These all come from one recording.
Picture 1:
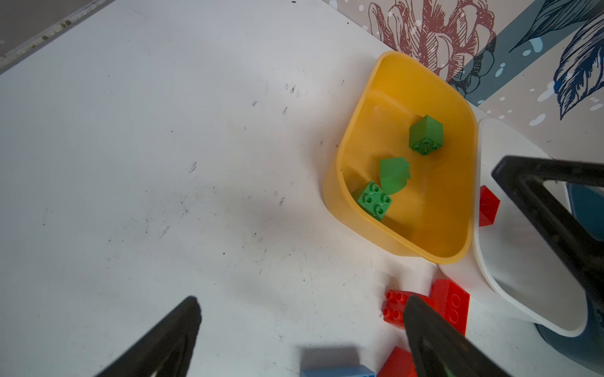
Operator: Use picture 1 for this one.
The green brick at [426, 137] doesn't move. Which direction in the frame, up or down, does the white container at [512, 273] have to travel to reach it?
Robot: up
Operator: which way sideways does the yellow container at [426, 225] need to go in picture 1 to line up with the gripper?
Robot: left
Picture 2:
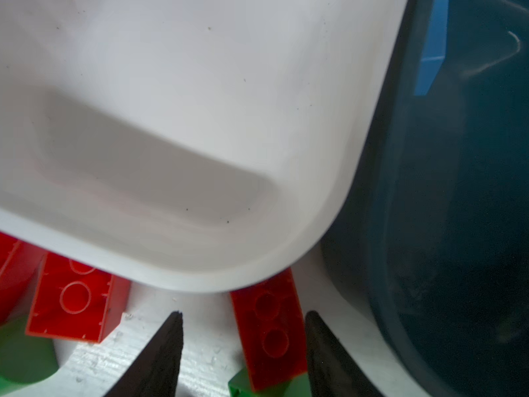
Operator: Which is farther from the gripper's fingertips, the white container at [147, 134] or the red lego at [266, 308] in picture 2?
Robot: the white container
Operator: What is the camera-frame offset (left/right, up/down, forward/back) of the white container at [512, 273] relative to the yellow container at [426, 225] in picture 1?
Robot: right by 143mm, then down by 71mm, then forward by 33mm
